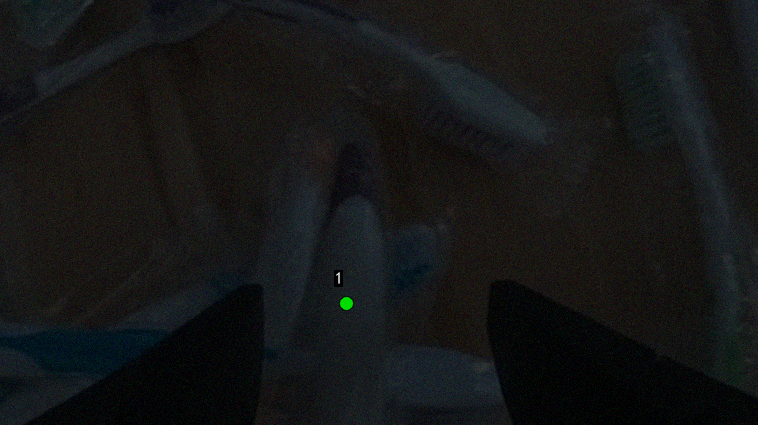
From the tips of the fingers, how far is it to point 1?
19 millimetres

